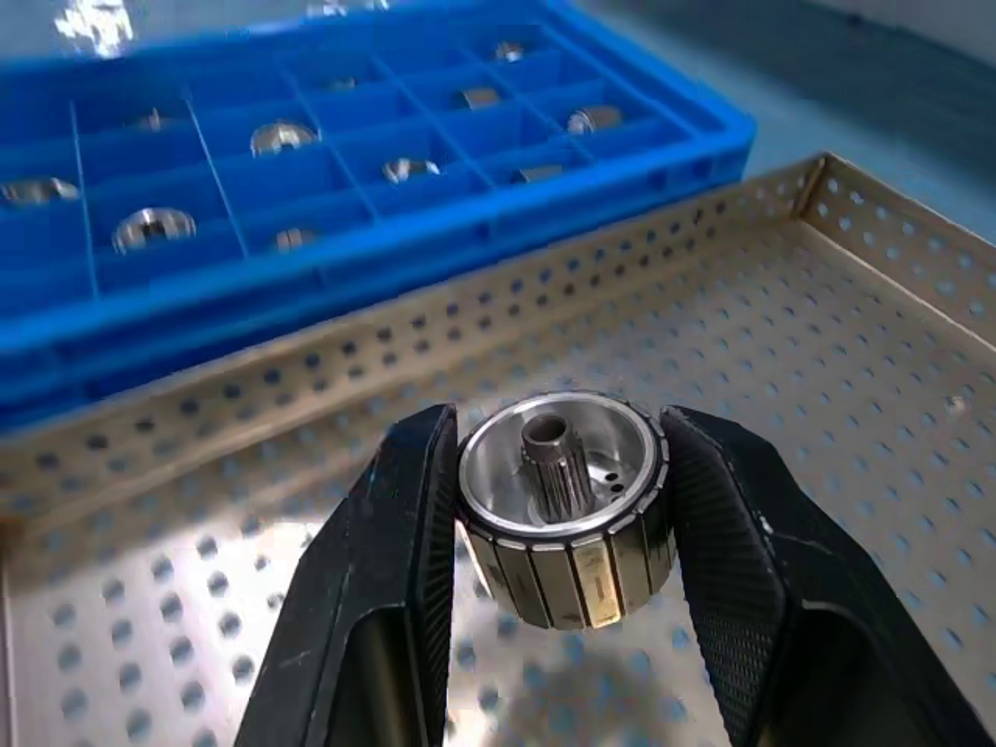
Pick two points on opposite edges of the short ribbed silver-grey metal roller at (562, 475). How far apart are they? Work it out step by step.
Real span: about 3.6 cm
Opposite edges: (556, 393), (574, 627)
Apparent span = sqrt((574 - 556)^2 + (627 - 393)^2) = 235 px
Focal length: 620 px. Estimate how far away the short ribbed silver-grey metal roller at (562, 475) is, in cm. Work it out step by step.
Distance from the camera = focal length * real span / apparent span = 620 * 3.6 / 235 = 9.5 cm
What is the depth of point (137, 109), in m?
0.345
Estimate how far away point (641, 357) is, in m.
0.263
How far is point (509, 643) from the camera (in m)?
0.184
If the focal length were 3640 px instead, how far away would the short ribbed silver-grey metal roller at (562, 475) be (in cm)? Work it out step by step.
Distance from the camera = focal length * real span / apparent span = 3640 * 3.6 / 235 = 55.8 cm
